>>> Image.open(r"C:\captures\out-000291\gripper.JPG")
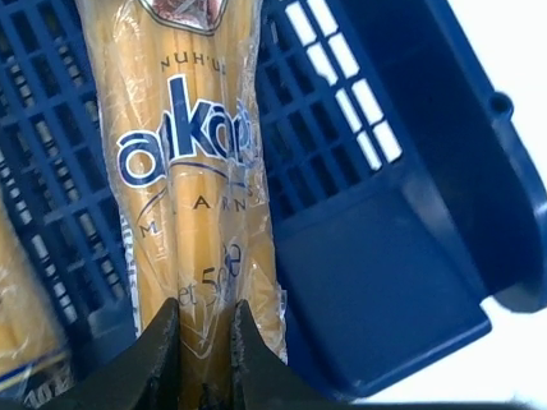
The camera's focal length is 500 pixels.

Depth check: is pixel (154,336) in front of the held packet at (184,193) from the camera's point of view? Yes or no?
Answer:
Yes.
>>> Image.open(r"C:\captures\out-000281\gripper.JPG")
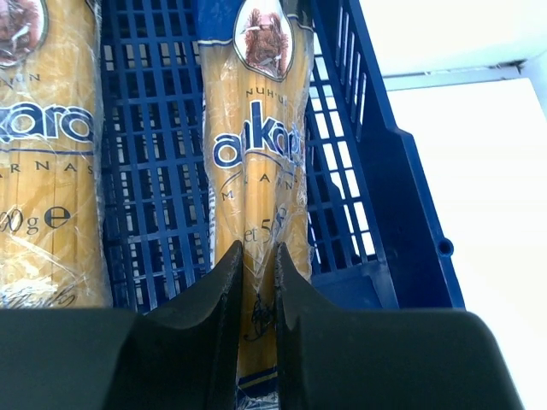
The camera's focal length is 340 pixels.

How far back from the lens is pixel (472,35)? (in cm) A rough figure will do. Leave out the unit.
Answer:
43
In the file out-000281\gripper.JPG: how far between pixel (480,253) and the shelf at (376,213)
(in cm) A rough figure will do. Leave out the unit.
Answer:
35
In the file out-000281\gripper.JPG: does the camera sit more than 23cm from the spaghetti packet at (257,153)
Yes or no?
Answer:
No.
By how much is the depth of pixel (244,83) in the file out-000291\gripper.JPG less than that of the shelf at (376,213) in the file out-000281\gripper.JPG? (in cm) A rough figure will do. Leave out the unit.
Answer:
5
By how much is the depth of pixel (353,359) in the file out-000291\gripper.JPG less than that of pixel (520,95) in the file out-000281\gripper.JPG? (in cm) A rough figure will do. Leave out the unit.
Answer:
37
